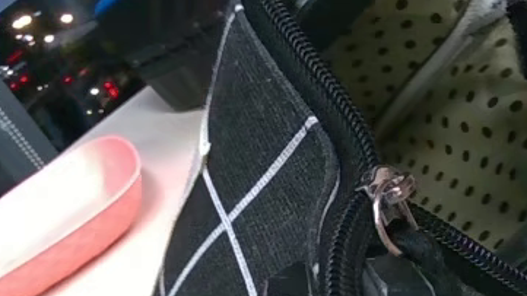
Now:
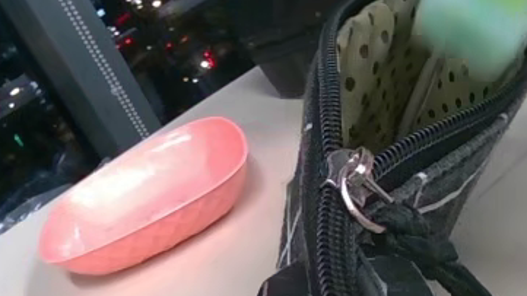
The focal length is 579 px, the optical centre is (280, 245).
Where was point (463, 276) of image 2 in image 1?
on the gripper
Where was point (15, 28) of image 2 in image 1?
out of view
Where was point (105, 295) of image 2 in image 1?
out of view
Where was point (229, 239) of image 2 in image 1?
[132, 254]
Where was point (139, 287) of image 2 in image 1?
out of view
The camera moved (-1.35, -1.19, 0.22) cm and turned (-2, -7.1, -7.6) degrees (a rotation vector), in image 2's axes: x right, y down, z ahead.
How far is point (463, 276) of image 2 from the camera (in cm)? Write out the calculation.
In image 1: it moves with the camera, so can't triangulate
Depth by eye ≈ 11.2 cm
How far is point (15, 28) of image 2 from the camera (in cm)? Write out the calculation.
In image 1: out of view, so can't triangulate
Depth by eye ≈ 77.7 cm
